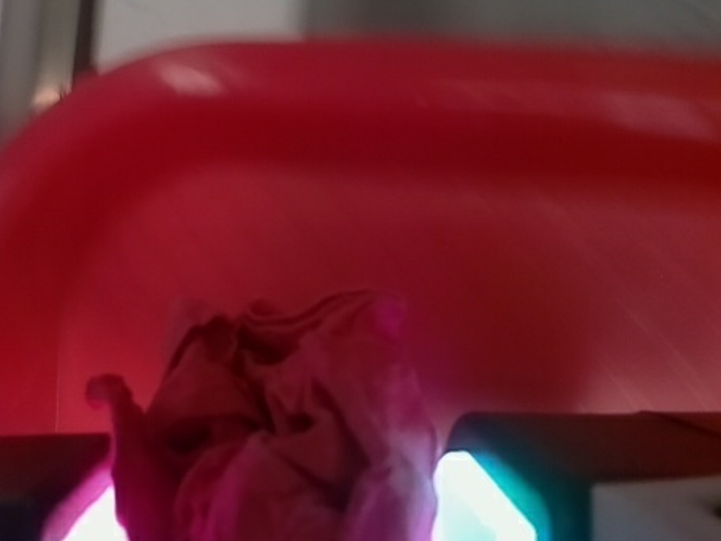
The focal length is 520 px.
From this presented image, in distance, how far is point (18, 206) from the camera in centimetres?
10.8

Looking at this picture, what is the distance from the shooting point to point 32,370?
11.5 centimetres

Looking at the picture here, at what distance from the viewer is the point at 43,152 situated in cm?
10.8

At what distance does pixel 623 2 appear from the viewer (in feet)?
0.358

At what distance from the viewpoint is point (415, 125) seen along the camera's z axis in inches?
4.10

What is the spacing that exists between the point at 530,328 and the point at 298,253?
0.050 m

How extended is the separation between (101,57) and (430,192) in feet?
0.272

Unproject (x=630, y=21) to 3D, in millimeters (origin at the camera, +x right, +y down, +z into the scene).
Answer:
(55, -50, 109)

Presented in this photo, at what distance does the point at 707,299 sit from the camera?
0.108 meters

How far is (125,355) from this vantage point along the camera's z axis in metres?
0.117

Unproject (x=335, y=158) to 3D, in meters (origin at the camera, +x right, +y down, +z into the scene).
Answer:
(-0.005, -0.023, 0.109)

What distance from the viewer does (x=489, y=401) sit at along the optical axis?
11.2 centimetres

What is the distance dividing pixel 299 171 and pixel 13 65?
78 millimetres

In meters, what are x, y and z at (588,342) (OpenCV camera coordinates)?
(0.046, 0.014, 0.110)

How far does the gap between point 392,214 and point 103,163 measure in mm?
65

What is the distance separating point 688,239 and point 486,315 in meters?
0.041

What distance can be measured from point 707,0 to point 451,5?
0.052 m

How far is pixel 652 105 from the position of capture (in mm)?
100
